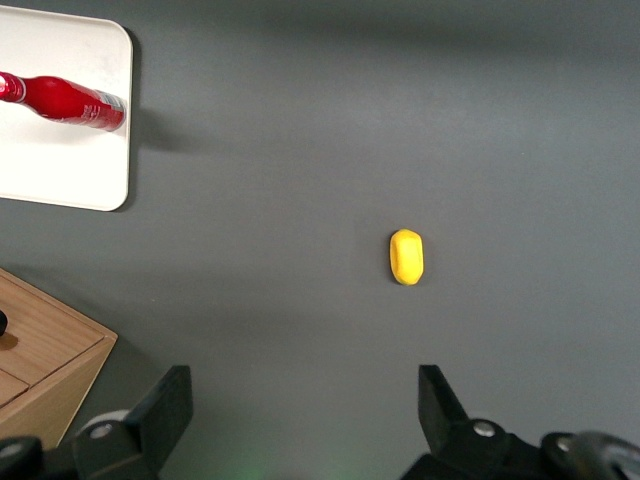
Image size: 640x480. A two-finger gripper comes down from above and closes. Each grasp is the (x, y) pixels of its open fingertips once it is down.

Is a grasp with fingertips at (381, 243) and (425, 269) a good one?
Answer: Yes

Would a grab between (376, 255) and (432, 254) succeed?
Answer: Yes

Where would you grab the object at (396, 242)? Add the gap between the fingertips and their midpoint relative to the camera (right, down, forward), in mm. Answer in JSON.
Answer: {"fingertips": [[383, 256], [425, 253]], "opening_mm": 63, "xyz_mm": [118, 22, 573]}

